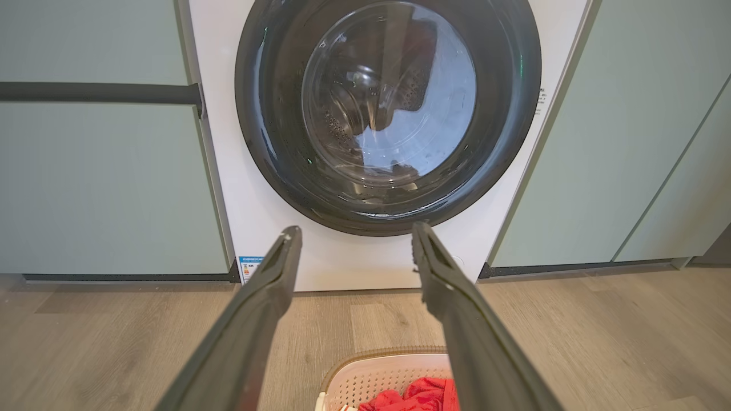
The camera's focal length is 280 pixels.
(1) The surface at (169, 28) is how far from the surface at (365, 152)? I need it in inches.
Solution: ~13.9 inches
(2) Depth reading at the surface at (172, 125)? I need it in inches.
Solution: Depth: 18.1 inches.
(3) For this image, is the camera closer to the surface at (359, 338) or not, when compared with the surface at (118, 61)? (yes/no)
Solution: No.
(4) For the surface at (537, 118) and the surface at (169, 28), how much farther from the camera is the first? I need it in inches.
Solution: My estimate is 5.1 inches.
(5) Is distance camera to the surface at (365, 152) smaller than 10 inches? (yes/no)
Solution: No.
